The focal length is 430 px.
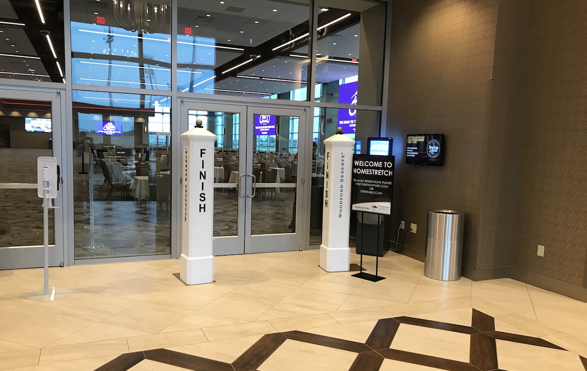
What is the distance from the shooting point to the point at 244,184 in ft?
19.4

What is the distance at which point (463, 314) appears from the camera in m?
4.01

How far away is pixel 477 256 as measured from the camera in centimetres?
502

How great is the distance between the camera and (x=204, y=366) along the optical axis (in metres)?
2.91

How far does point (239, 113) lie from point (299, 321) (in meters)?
3.13

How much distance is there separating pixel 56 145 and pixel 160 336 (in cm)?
292

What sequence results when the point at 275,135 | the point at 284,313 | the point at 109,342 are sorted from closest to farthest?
the point at 109,342 → the point at 284,313 → the point at 275,135

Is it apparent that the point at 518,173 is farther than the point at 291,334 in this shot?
Yes

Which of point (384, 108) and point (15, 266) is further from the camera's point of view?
point (384, 108)

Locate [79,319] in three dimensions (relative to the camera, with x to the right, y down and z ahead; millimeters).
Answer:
(-1812, 1130, 3605)

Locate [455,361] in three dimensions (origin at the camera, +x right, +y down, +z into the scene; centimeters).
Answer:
(117, 128, 310)

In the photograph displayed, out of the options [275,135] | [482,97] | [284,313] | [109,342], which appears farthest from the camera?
[275,135]

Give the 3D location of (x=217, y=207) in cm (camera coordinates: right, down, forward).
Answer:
(-105, 30, 595)

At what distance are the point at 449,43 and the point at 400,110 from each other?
1.22 metres

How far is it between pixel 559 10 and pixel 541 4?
0.87 ft

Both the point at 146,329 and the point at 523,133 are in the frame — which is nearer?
the point at 146,329

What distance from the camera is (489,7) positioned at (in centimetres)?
487

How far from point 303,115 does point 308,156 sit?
598 mm

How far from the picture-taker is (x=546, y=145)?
4773mm

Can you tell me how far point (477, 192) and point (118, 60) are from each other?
15.1 ft

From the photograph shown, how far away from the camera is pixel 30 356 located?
2979 millimetres

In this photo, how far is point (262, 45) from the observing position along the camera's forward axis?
6055 millimetres

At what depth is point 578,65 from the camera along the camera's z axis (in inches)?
174
